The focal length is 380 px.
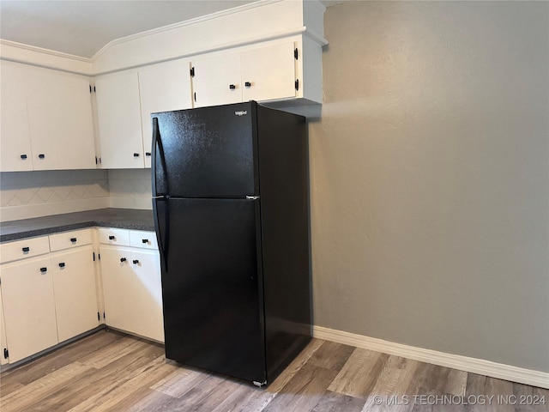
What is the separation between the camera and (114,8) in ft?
8.00

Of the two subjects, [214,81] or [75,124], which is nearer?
[214,81]

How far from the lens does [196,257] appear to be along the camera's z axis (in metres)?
2.25

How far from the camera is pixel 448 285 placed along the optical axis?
2303 mm

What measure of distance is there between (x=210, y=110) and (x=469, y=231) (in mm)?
1630

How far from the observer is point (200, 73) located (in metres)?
2.62

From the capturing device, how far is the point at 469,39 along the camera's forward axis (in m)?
2.10

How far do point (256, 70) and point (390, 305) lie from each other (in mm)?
1744

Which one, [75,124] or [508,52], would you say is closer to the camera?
[508,52]

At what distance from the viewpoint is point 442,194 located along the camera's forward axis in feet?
7.40

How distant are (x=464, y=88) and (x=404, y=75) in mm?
350

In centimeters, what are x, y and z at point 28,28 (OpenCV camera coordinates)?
(-166, -120, 258)

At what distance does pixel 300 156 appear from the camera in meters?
2.54

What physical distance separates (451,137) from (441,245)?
2.09 feet

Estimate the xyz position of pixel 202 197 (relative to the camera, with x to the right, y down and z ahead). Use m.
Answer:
(-0.41, -0.05, 2.18)

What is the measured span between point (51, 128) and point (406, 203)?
2.66 metres

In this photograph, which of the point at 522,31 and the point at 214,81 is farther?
the point at 214,81

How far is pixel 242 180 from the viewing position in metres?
2.04

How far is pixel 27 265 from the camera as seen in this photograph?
2443 millimetres

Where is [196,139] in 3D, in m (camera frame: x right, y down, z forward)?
(-0.44, -0.37, 2.14)

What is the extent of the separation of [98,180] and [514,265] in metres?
3.37

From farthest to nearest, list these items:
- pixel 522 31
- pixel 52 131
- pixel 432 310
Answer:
pixel 52 131 > pixel 432 310 > pixel 522 31

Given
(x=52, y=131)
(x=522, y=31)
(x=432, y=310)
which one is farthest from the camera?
(x=52, y=131)
